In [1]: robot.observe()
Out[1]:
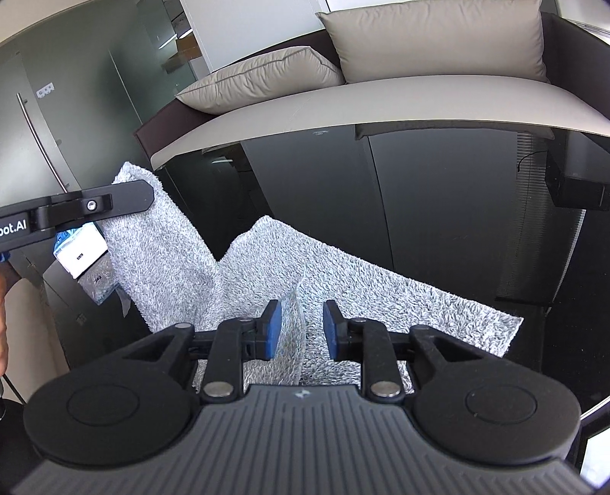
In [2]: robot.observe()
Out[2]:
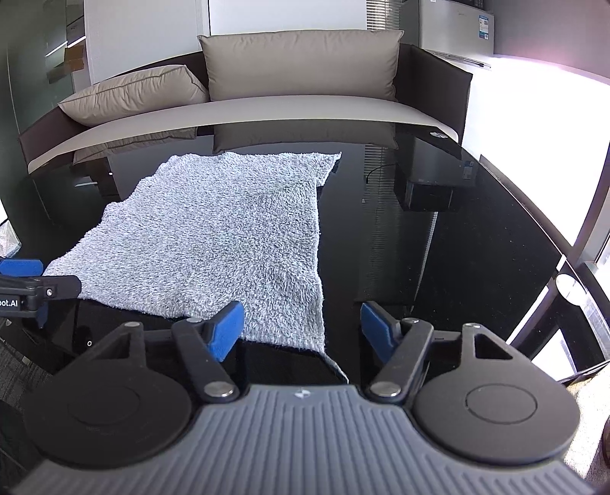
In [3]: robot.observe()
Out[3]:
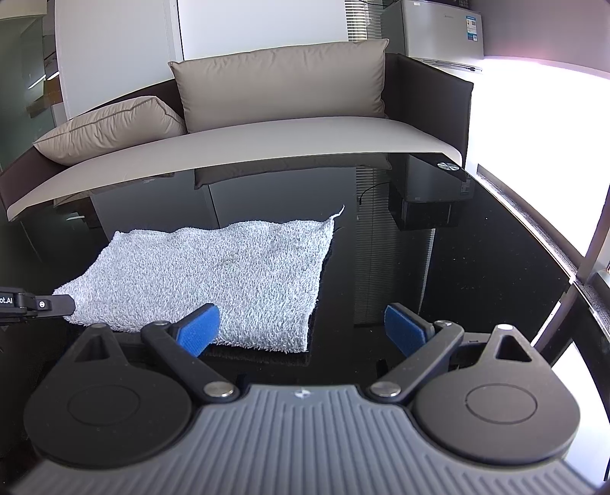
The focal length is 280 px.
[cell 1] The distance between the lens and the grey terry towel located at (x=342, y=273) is 225 mm.
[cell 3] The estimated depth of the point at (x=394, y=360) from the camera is 159 mm.
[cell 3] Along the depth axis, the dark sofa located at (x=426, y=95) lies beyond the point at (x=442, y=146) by 144 mm.
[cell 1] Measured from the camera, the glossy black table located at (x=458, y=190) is 262 mm away.
